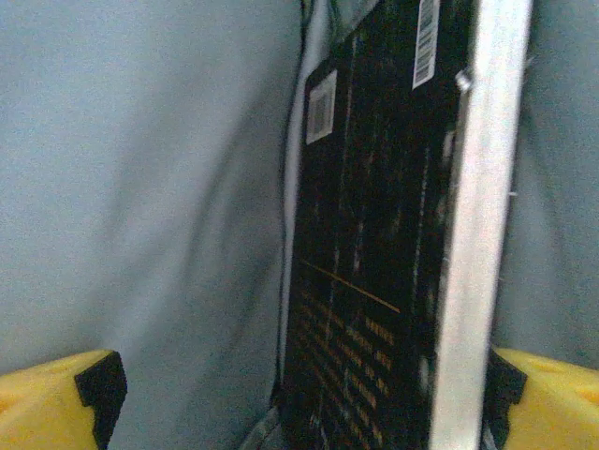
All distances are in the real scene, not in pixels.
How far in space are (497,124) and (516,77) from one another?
0.010 metres

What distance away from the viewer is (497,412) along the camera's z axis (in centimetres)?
8.6

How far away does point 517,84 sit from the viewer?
76 mm

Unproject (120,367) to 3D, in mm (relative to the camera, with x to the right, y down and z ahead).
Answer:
(-46, 35, 93)

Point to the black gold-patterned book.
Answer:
(374, 234)

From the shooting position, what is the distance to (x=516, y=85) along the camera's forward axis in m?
0.076

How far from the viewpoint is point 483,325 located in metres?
0.079

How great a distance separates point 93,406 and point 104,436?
0.011m

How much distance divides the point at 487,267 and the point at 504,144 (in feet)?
0.086

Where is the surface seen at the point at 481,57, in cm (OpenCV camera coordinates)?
(3.8, -3.6, 7.6)

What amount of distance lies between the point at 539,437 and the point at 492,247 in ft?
0.124

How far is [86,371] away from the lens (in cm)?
7.9

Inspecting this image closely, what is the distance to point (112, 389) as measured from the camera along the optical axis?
0.089m

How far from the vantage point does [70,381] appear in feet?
0.243

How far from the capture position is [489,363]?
0.087 metres

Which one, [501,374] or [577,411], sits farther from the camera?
[501,374]
